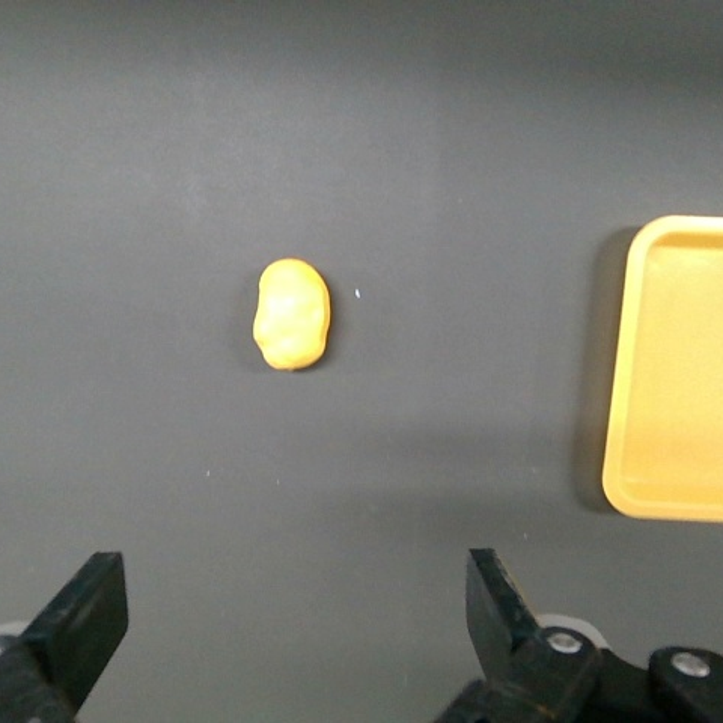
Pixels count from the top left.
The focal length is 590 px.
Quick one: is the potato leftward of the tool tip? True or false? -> true
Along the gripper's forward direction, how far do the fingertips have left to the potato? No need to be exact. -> 0.34 m
